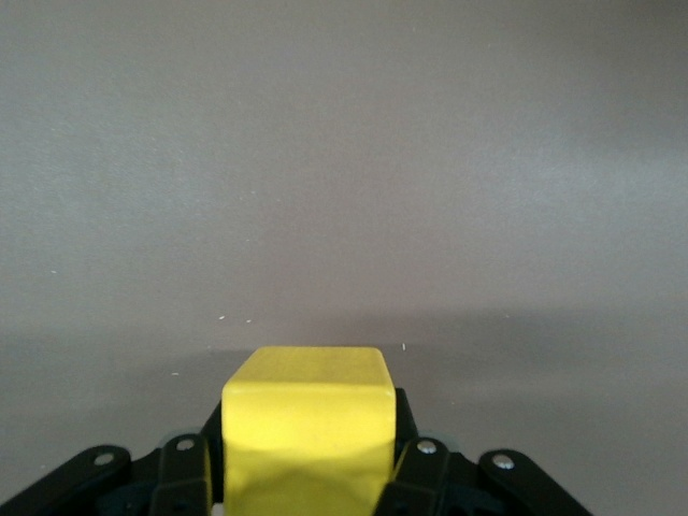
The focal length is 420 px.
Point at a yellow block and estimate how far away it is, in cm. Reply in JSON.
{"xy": [309, 411], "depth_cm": 11.7}
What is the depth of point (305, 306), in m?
0.204
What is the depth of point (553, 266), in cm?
21.2
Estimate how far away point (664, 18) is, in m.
0.214
